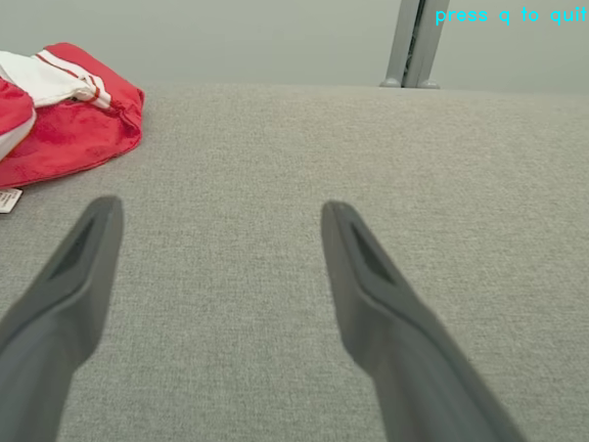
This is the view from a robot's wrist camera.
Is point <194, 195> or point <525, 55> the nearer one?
Point <194, 195> sits closer.
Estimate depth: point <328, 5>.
Estimated at 83.4 centimeters.
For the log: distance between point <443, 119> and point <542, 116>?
About 10.4 centimeters.
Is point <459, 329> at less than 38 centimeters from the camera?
yes
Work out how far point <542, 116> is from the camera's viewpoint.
Maybe 50.6 centimeters.
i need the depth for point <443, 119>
47.2 centimeters or so.
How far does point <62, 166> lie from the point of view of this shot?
Roughly 32.5 centimeters from the viewpoint.
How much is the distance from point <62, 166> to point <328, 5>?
Roughly 64.2 centimeters.
